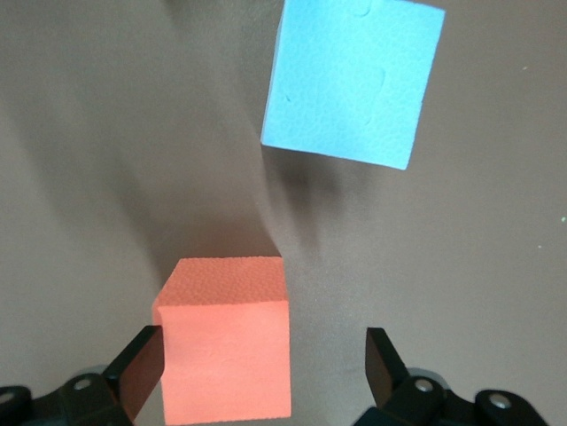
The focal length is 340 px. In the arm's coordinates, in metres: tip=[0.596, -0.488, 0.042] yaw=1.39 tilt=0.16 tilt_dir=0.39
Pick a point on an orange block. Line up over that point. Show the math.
Orange block: at (227, 347)
Spot straight below the gripper: (264, 346)
Offset right in the picture ≈ -0.017 m
Offset up in the picture ≈ 0.009 m
Picture right, in the arm's axes = (cos(yaw), sin(yaw)) = (cos(1.39), sin(1.39)) = (0.180, 0.984)
Picture up, in the arm's axes = (-sin(yaw), cos(yaw)) = (-0.984, 0.180)
Move = offset right * picture right + offset up * picture up = -0.017 * (0.180, 0.984) + 0.009 * (-0.984, 0.180) = (-0.012, -0.015) m
Target = tip + move = (0.596, -0.488) + (-0.012, -0.015) = (0.584, -0.503) m
Distance to move = sqrt((-0.012)^2 + (-0.015)^2) = 0.019 m
Lined up before moving (within 0.02 m)? 0.019 < 0.02, so yes
